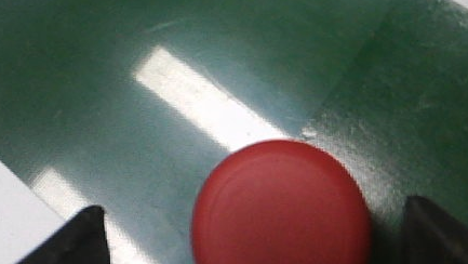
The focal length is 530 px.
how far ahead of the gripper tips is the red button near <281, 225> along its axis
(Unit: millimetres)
10 mm
